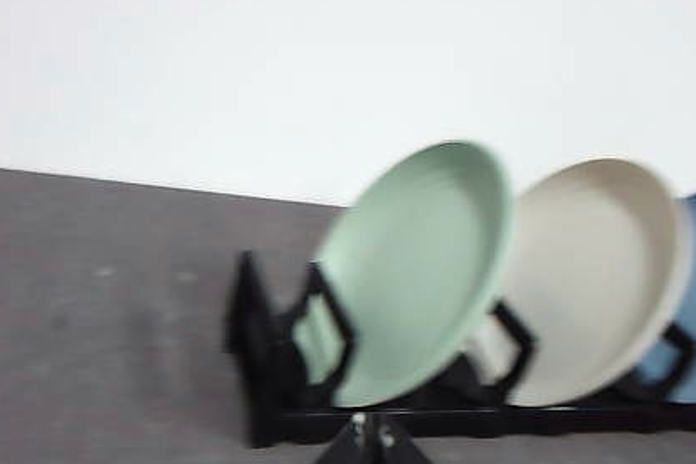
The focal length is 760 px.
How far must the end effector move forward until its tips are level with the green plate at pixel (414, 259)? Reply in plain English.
Still 39.1 cm.
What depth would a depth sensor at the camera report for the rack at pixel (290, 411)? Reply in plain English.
That's 48.0 cm.
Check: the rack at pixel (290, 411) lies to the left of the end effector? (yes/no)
yes
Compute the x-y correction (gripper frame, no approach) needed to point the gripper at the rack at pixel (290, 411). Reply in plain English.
The sideways and vertical offset from the gripper's axis to the rack at pixel (290, 411) is 5.2 cm to the left and 17.0 cm down.
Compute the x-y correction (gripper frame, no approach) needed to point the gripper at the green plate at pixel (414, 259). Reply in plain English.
Move the gripper 3.0 cm to the right and 9.7 cm down.
